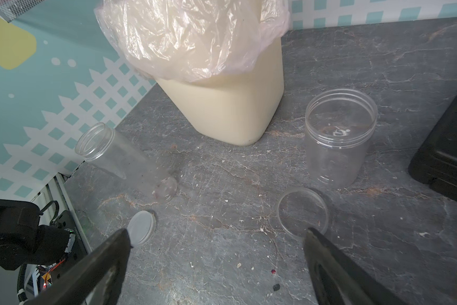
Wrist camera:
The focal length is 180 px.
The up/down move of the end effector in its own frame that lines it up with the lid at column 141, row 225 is 19.1 cm down.
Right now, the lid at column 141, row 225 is 29.4 cm from the gripper tips.
